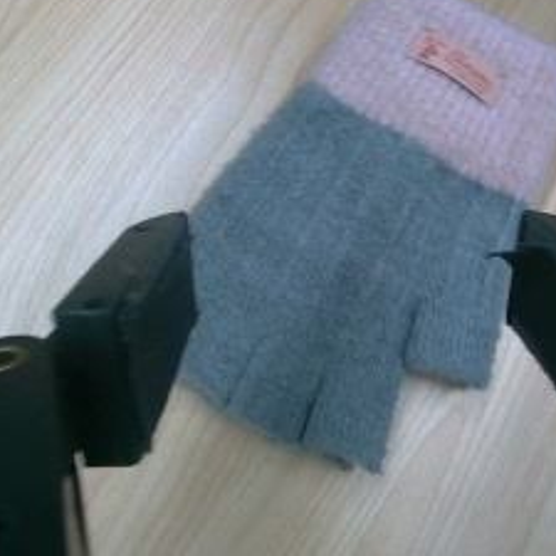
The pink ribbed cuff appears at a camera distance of 0.173 m.
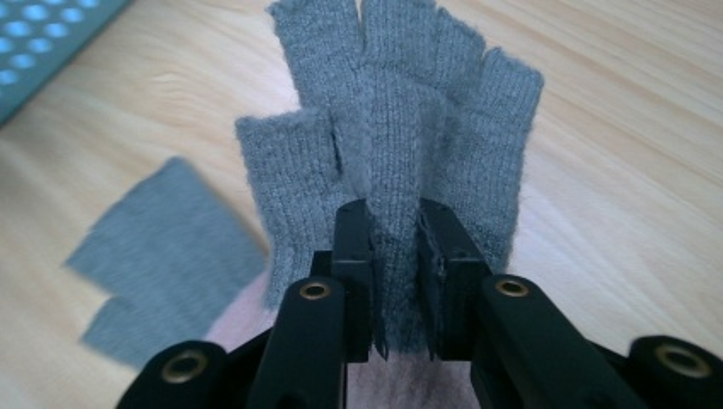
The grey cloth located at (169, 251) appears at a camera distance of 0.228 m.
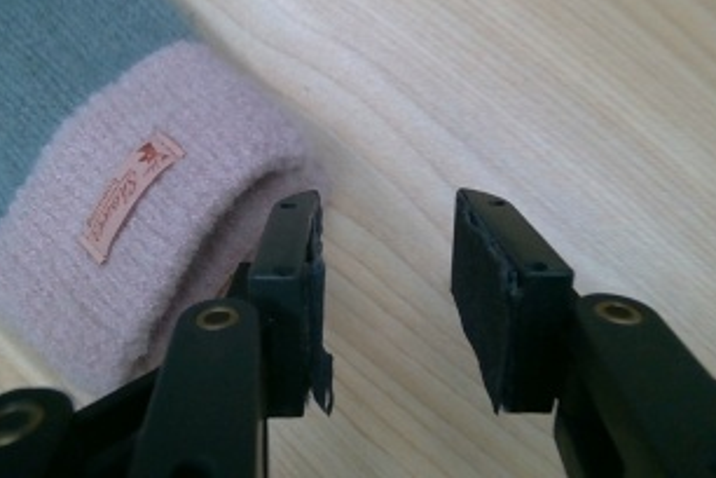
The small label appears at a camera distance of 0.115 m.
